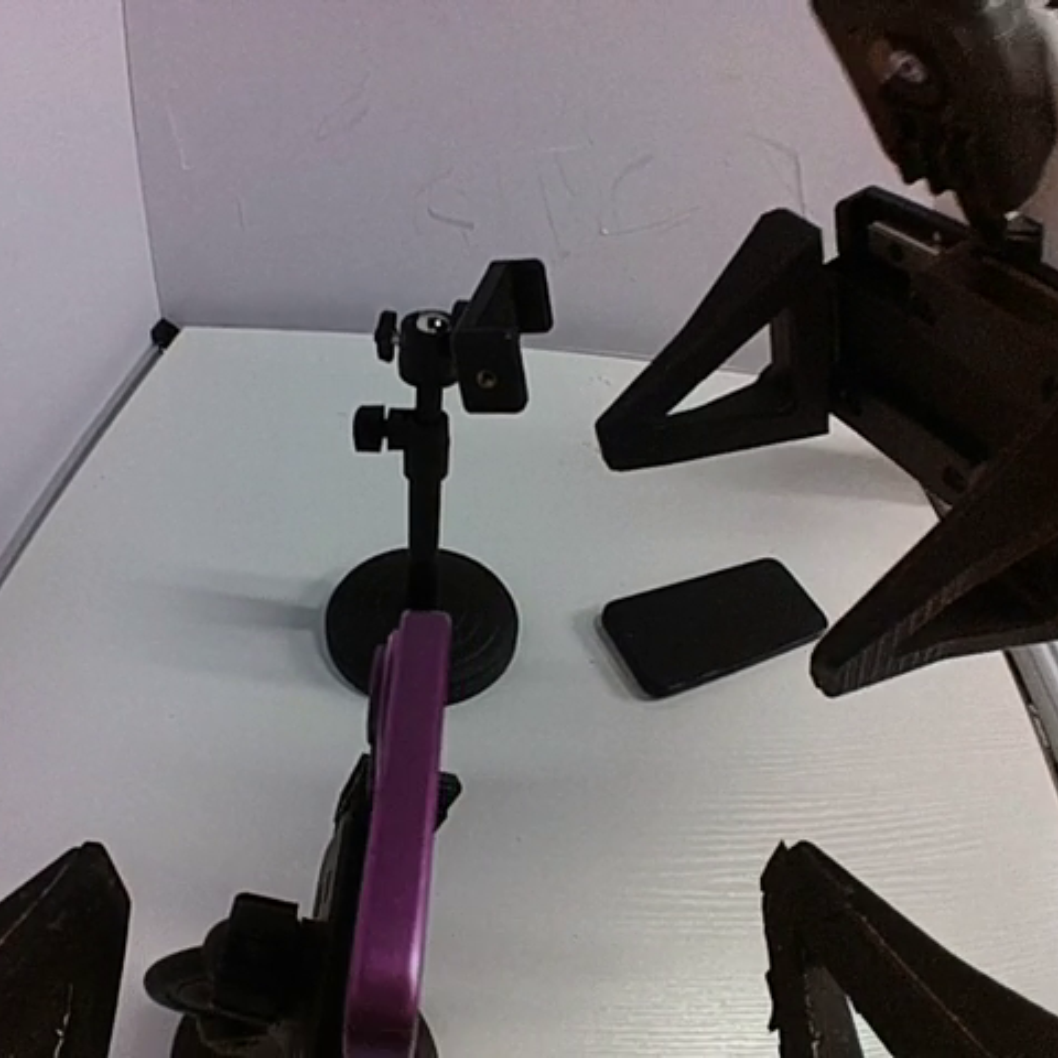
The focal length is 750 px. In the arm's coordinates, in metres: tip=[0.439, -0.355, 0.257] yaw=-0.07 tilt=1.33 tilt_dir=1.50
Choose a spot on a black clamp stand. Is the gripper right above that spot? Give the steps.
Black clamp stand: at (468, 347)
Where the gripper would land: (438, 905)
Offset right in the image ≈ 0.010 m
Offset up in the image ≈ 0.213 m
Image right, in the arm's axes = (cos(yaw), sin(yaw)) = (cos(-0.07), sin(-0.07)) = (0.998, -0.070)
Image up, in the arm's axes = (-sin(yaw), cos(yaw)) = (0.070, 0.998)
Move = offset right × image right + offset up × image up = 0.010 × (0.998, -0.070) + 0.213 × (0.070, 0.998) = (0.025, 0.212) m
Target = tip + move = (0.439, -0.355) + (0.025, 0.212) = (0.464, -0.143) m
Length of the move = √(0.025² + 0.212²) = 0.213 m
Lined up (within 0.02 m)? 0.213 ≥ 0.02, so no
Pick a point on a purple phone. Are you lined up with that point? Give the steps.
Purple phone: at (408, 671)
Where the gripper would land: (438, 905)
Offset right in the image ≈ -0.004 m
Offset up in the image ≈ 0.029 m
Image right, in the arm's axes = (cos(yaw), sin(yaw)) = (cos(-0.07), sin(-0.07)) = (0.998, -0.070)
Image up, in the arm's axes = (-sin(yaw), cos(yaw)) = (0.070, 0.998)
Move = offset right × image right + offset up × image up = -0.004 × (0.998, -0.070) + 0.029 × (0.070, 0.998) = (-0.002, 0.029) m
Target = tip + move = (0.439, -0.355) + (-0.002, 0.029) = (0.437, -0.326) m
Length of the move = √((-0.002)² + 0.029²) = 0.029 m
Lined up (within 0.02 m)? 0.029 ≥ 0.02, so no
